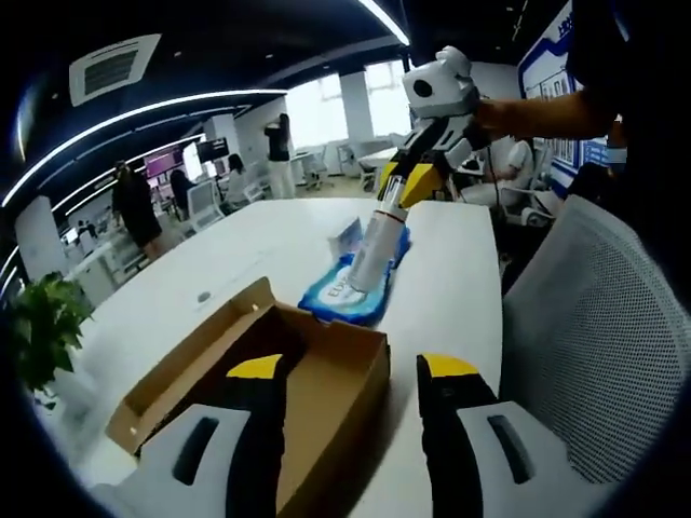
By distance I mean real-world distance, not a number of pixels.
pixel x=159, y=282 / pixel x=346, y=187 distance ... 158.6 inches
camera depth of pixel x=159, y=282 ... 21.8 inches
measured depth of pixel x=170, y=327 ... 14.6 inches
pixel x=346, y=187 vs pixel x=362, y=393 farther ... Pixel x=346, y=187
